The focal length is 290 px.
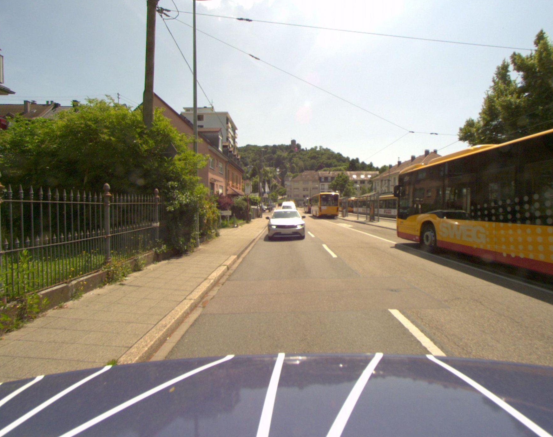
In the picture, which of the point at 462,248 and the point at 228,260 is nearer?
the point at 462,248

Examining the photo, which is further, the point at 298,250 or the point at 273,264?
the point at 298,250

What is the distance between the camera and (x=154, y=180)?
7834 mm

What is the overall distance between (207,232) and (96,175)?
4.65 m

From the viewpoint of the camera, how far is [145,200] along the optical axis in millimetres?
7814

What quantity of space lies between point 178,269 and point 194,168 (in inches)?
137

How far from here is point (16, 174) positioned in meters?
9.78

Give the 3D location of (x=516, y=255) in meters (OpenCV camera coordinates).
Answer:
(4.67, 0.71, 5.56)

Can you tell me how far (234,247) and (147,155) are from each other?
15.8 feet

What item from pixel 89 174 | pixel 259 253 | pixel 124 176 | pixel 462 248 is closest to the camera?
pixel 462 248

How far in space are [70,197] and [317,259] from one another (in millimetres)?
7674

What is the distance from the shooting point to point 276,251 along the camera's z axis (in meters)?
11.0

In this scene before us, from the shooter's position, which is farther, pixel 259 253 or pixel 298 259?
pixel 259 253

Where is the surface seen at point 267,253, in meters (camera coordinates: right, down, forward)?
(-0.35, 1.28, 10.79)

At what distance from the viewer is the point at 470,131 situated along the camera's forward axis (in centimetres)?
2518

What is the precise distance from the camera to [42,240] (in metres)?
8.95

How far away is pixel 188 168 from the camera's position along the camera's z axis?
29.5 feet

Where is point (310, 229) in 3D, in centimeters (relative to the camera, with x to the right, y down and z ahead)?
(240, 79, 2040)

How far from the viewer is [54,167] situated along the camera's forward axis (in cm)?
835

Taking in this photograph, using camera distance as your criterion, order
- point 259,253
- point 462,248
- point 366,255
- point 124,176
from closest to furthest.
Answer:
point 462,248 < point 124,176 < point 366,255 < point 259,253

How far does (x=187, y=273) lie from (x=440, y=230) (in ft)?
23.0

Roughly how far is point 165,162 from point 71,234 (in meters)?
4.15

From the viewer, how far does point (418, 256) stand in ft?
30.6
